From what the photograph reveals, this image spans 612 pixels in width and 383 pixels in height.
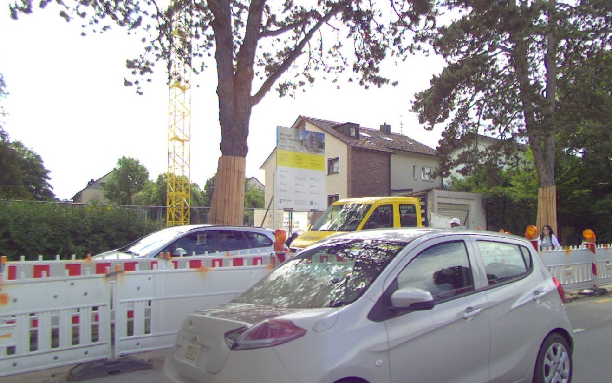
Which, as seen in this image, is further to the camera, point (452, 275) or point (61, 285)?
point (61, 285)

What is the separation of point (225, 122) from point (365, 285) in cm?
849

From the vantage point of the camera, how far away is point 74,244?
9.33m

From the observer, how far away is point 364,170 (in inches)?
1370

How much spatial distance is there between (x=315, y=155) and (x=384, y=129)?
1187 inches

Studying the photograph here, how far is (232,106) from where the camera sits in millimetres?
12150

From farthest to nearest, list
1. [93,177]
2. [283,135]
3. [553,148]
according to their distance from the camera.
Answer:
[93,177]
[553,148]
[283,135]

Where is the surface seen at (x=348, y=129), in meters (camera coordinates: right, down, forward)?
(3.43, -4.88, 38.06)

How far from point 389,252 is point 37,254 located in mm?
7254

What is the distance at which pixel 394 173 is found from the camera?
39.1 m

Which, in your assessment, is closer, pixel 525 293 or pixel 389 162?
pixel 525 293

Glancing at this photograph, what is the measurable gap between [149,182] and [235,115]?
4941cm

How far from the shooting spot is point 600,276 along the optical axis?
39.1 ft

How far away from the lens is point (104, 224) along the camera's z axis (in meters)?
10.2

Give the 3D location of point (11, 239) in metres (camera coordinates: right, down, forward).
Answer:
(-5.67, 0.87, 8.41)

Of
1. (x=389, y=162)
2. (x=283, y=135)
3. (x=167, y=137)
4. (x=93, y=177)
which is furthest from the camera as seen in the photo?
(x=93, y=177)

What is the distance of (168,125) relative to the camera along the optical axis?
1718 inches

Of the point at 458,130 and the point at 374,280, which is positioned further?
the point at 458,130

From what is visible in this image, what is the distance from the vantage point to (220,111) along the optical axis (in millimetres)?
12058

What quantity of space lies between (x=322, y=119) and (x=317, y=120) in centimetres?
150

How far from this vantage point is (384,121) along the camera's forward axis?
146 ft

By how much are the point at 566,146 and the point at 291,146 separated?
2270 cm

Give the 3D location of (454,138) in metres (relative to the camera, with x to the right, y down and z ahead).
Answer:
(7.58, -2.59, 24.12)
